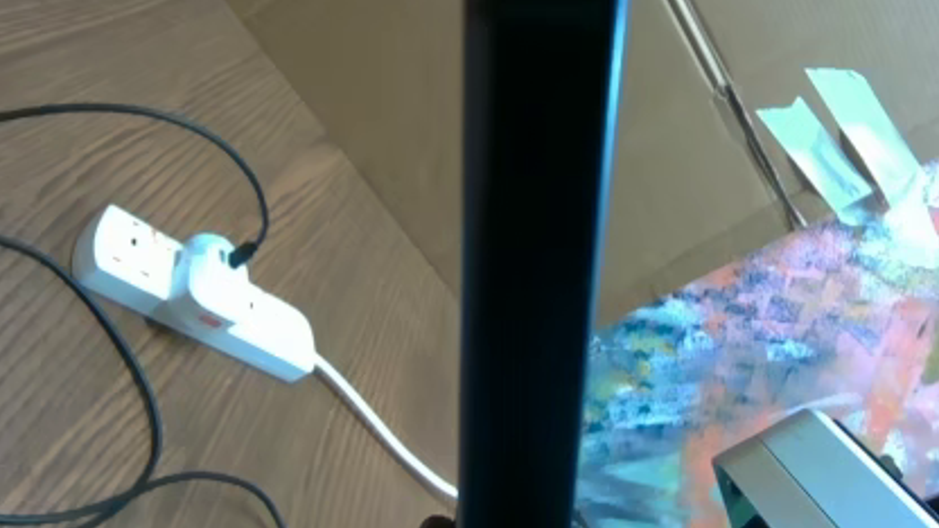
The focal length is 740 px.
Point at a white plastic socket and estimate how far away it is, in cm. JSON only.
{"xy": [170, 280], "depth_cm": 50.8}
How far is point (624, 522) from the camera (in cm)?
124.4
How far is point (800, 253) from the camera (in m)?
0.990
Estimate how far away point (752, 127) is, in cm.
89.9
